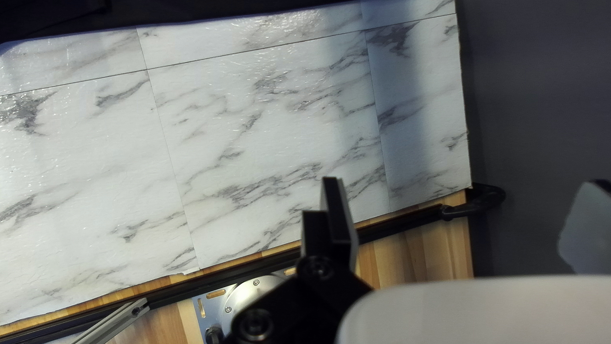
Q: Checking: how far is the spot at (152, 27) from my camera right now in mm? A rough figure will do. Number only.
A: 507
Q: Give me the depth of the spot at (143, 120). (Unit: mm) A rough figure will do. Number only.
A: 518
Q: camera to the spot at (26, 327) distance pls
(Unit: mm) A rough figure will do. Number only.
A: 501
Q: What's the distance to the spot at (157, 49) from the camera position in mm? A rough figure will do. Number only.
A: 513
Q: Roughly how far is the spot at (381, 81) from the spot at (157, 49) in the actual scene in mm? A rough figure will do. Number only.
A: 316
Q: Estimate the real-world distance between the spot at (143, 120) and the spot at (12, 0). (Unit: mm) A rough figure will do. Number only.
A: 182
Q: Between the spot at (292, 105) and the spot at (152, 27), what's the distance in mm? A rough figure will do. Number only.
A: 204
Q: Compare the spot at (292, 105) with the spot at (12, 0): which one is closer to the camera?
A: spot at (12, 0)
